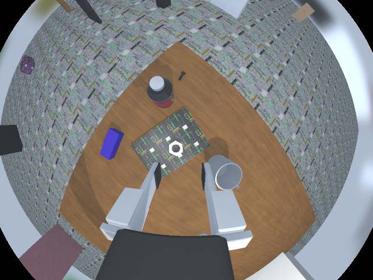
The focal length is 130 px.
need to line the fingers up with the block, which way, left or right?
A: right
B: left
B
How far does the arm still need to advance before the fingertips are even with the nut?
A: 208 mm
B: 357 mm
A
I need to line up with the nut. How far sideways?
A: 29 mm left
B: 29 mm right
A
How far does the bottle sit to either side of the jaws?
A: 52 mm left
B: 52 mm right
A
